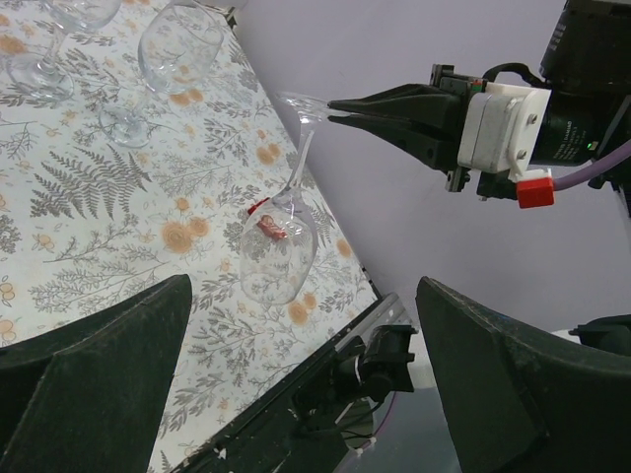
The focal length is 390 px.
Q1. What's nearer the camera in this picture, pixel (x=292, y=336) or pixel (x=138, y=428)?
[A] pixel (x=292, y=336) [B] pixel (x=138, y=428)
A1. B

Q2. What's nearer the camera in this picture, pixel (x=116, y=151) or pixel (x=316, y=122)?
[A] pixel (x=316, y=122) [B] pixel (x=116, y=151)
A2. A

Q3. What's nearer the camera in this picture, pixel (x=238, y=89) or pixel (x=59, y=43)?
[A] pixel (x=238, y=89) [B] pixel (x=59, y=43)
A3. B

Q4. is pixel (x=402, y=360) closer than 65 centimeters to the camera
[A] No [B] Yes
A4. B

